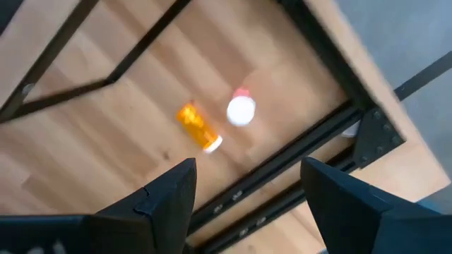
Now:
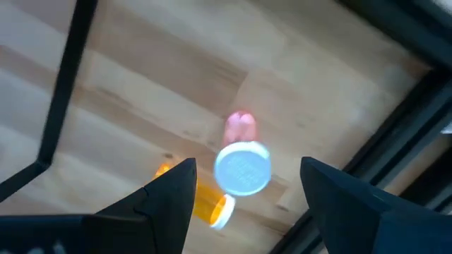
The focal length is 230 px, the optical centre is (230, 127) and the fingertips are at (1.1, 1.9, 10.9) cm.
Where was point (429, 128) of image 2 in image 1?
[334, 130]
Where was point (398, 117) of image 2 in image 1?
[324, 120]
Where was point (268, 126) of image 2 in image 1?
[257, 101]
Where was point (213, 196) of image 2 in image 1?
[210, 134]
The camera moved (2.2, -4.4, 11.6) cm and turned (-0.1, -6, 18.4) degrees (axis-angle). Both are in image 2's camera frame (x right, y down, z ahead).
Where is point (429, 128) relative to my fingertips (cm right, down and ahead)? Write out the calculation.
Match in image 1: (334, 130)
Lens distortion: small
With the camera's turn undone = (334, 130) rotated by (0.1, 6, -18.4) degrees = (359, 91)
Disparity in x = 359 − 429 = -70 px
Pixels from centre = 359 − 230 = 129 px
Depth = (focal length × move right − pixels from centre × move ahead) ÷ disparity = (230 × 2.2 − 129 × 11.6) ÷ (-70) = (506 − 1496.4) ÷ (-70) = -990.4 ÷ (-70) = 14.1 cm
Right of the camera ≈ 12.4 cm
Down from the camera ≈ 0.1 cm
Offset = (right, down, depth) − fingertips = (12.4, 0.1, 14.1) − (1.1, 1.9, 10.9) = (11.3, -1.8, 3.2) cm
Would closing now pinch that exact spot? no
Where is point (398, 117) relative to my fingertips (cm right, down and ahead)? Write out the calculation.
Match in image 1: (324, 120)
Lens distortion: small
With the camera's turn undone = (324, 120) rotated by (0.1, 6, -18.4) degrees = (345, 85)
Disparity in x = 345 − 398 = -53 px
Pixels from centre = 345 − 230 = 115 px
Depth = (focal length × move right − pixels from centre × move ahead) ÷ disparity = (230 × 2.2 − 115 × 11.6) ÷ (-53) = (506 − 1334) ÷ (-53) = -828 ÷ (-53) = 15.6 cm
Right of the camera ≈ 11.6 cm
Down from the camera ≈ -0.7 cm
Offset = (right, down, depth) − fingertips = (11.6, -0.7, 15.6) − (1.1, 1.9, 10.9) = (10.5, -2.6, 4.7) cm
Would closing now pinch that exact spot? no
